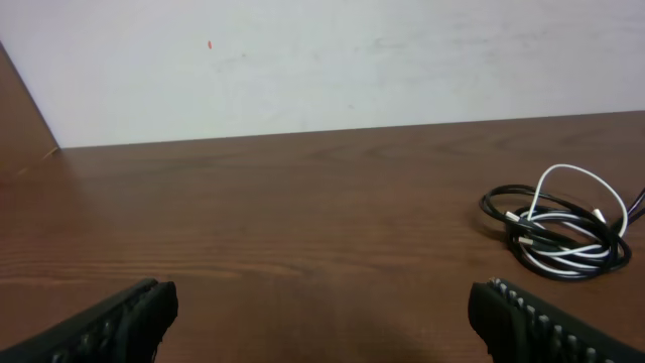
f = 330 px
Query: Estimate the camera's range to the white wall at column 323, row 61. Report lengths in cm.
Result: 54.8
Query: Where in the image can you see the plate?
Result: not in the image
Query: Distance of the point at column 474, row 138 from the lens? Report lengths in cm.
Result: 54.1
